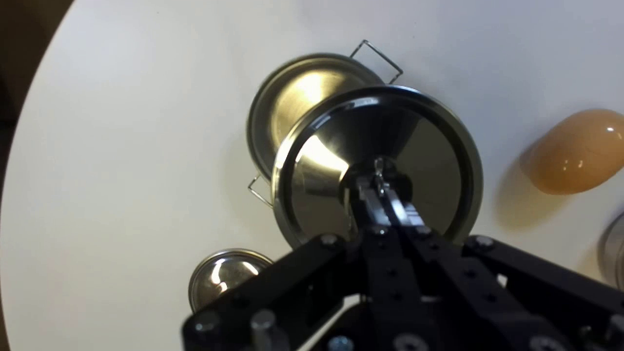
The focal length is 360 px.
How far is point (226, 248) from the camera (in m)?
0.304
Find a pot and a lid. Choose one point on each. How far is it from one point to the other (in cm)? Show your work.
Pot: at (292, 97), depth ≈ 22.5 cm
Lid: at (434, 171), depth ≈ 18.2 cm
Offset in the image plane ≈ 8.8 cm
Depth offset = 22.5 − 18.2 = 4.3 cm
Total distance = √(offset in the image plane² + depth offset²) = √(8.8² + 4.3²) = 9.8 cm
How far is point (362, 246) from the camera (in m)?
0.121
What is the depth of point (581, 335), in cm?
9.6
